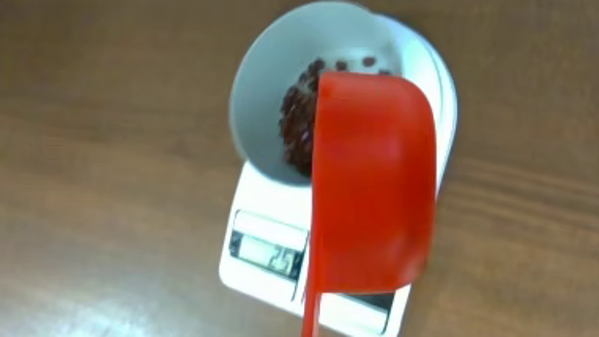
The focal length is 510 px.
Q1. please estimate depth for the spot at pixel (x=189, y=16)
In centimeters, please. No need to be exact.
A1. 51 centimeters

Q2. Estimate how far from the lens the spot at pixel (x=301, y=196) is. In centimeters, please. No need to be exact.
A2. 38 centimeters

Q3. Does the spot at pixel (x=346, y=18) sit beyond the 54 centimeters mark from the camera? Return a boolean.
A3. false

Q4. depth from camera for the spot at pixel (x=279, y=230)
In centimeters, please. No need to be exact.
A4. 39 centimeters

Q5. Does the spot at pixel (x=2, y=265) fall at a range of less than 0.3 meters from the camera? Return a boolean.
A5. false

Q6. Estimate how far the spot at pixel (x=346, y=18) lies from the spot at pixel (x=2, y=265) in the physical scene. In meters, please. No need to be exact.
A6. 0.48 meters

